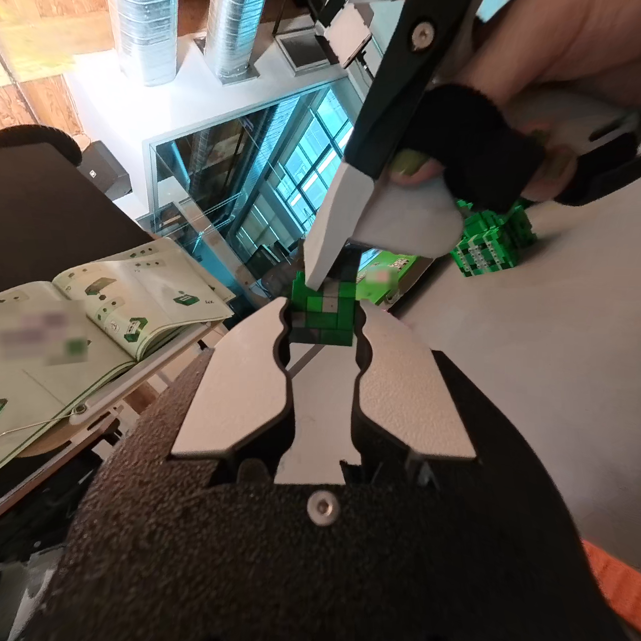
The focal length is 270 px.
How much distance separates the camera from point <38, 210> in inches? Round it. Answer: 17
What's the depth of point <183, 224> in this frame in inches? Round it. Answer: 154
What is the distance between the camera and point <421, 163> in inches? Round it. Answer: 4
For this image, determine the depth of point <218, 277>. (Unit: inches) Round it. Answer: 160
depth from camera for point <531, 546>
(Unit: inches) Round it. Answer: 2
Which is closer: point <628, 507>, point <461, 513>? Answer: point <461, 513>
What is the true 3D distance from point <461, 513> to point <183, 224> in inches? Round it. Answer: 181
